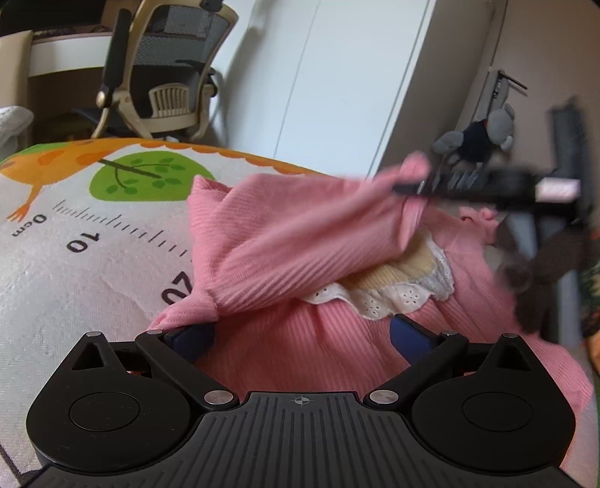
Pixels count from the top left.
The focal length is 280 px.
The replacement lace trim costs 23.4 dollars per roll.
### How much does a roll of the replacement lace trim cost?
23.4 dollars

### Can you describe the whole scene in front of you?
A pink ribbed garment with white lace trim lies crumpled on a mat printed with colourful pictures and numbers, and my gripper is in front of it. Another dark gripper is at the right, holding part of the fabric. Behind are an office chair, a white cabinet and a grey soft toy hanging up.

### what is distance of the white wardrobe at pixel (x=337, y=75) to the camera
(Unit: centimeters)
70.9cm

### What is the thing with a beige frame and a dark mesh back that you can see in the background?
An office chair

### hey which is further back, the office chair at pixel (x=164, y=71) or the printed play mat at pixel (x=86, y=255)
the office chair

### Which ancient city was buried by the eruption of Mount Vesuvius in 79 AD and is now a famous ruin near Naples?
Pompeii

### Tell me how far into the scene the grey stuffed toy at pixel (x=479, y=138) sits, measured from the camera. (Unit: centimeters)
80.9cm

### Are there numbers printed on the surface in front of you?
Yes, there are.

